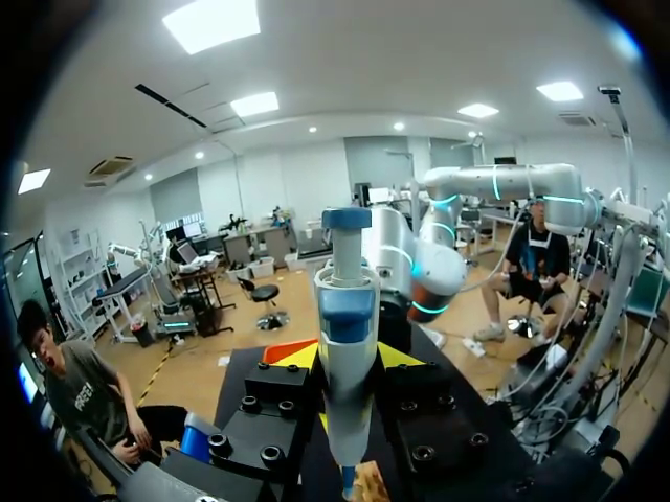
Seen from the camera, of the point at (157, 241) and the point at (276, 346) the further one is the point at (157, 241).
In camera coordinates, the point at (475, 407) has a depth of 1.3 ft.
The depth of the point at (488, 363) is 4.2 ft.
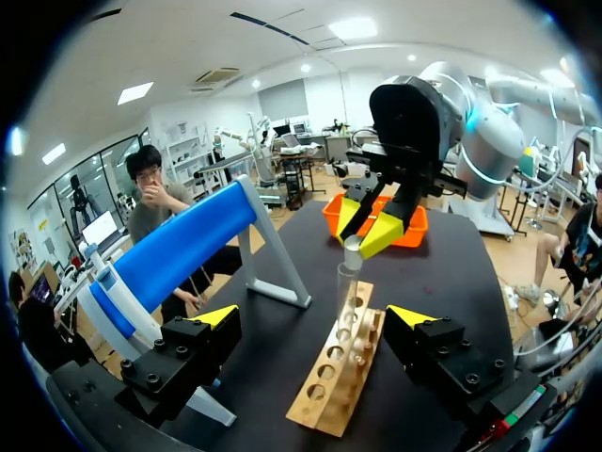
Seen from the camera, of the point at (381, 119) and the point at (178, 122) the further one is the point at (178, 122).
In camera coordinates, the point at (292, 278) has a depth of 1.2 ft.
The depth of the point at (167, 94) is 8.2 ft.
